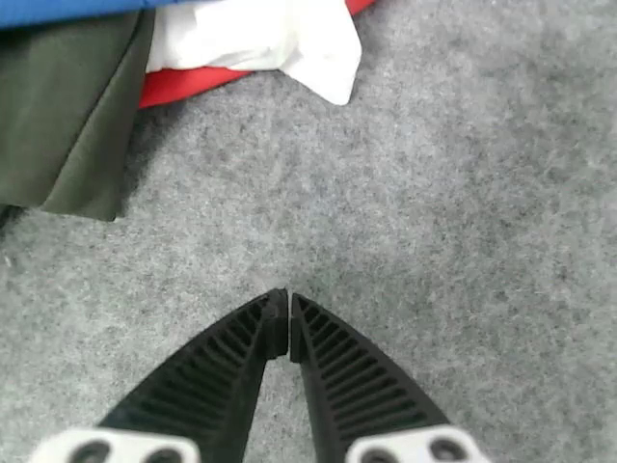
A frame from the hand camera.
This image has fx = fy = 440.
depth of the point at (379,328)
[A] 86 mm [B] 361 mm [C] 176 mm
[C] 176 mm
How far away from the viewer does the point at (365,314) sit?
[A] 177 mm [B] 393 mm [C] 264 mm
[A] 177 mm
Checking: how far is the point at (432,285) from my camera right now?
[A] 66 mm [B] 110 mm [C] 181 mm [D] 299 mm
[C] 181 mm
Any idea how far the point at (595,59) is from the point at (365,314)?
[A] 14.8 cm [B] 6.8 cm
[A] 14.8 cm
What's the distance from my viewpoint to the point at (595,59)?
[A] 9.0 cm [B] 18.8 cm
[B] 18.8 cm
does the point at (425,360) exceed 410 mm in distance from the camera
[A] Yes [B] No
[B] No
